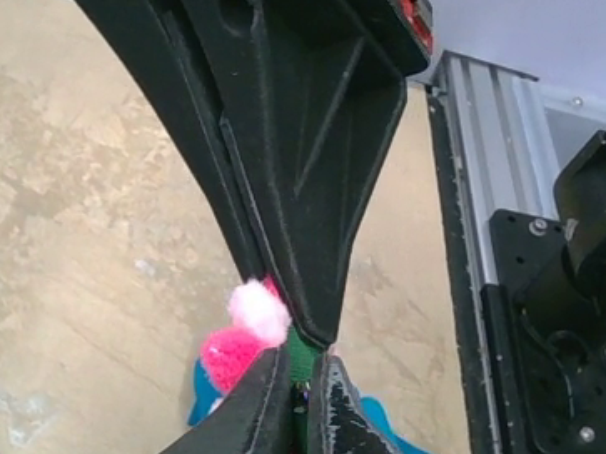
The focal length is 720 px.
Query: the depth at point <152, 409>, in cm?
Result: 39 centimetres
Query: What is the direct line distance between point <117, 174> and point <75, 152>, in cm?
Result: 3 centimetres
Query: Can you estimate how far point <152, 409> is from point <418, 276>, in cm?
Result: 21 centimetres
